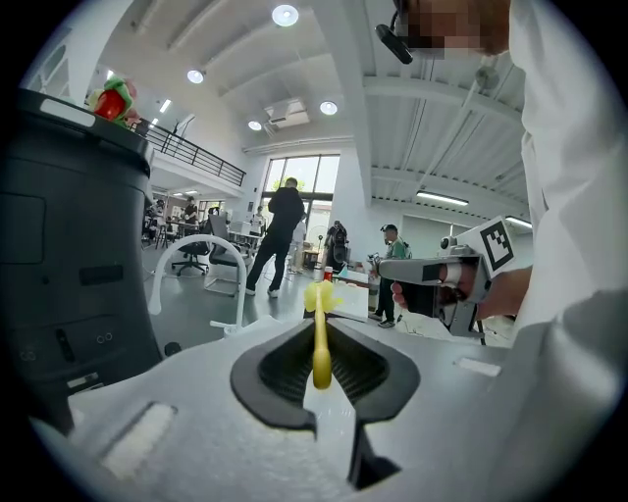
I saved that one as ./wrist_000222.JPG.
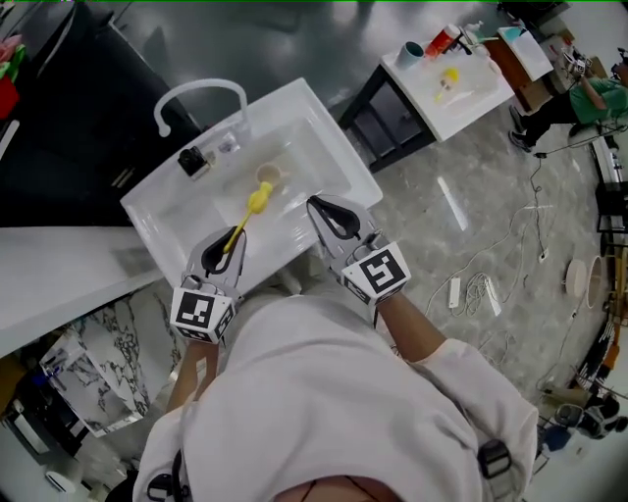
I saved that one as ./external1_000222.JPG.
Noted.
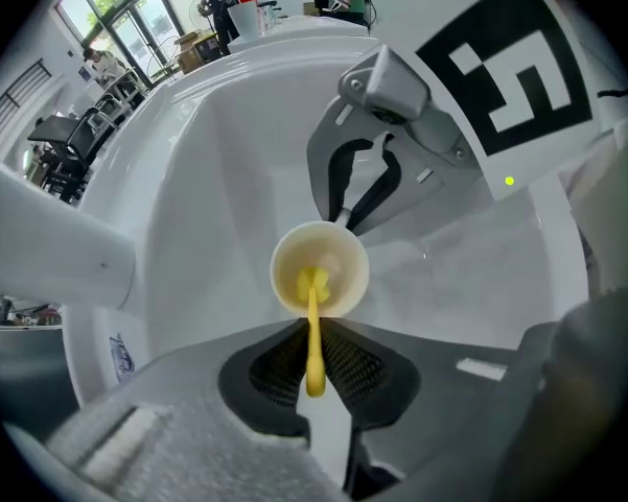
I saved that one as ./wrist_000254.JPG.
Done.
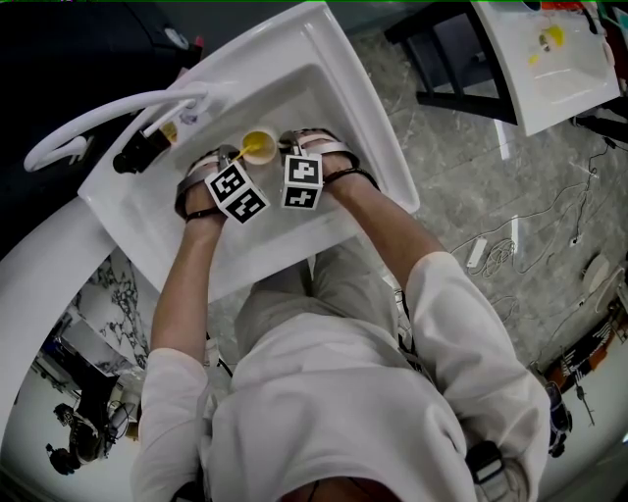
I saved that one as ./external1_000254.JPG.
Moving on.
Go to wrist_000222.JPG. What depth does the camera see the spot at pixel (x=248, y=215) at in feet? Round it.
19 feet
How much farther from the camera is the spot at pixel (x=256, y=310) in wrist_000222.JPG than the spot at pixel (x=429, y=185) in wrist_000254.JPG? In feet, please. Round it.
5 feet
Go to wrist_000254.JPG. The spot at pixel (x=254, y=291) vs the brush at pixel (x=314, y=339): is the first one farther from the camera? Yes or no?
yes
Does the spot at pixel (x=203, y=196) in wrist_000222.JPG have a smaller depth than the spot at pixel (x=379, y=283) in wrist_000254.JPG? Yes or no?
no
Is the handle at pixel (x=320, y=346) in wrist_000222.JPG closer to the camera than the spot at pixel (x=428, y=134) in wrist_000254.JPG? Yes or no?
no
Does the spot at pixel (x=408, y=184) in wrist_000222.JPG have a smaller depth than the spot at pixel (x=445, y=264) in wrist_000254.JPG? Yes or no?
no
